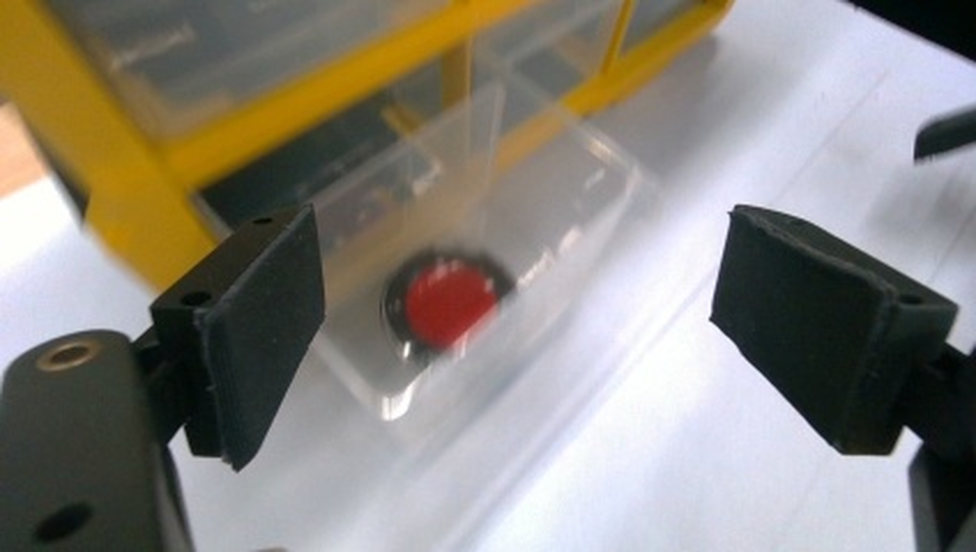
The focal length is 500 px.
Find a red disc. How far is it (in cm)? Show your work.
Position in the image: (452, 300)
Edge pixels: (416, 332), (477, 271)
Apparent size = sqrt((477 - 416)**2 + (332 - 271)**2) = 86 px
Physical size ~ 3.9 cm
Distance = focal length * physical size / apparent size = 500 * 3.9 / 86 = 22.7 cm
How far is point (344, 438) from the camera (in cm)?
22.3
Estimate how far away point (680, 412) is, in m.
0.240
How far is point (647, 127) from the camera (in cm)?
33.2
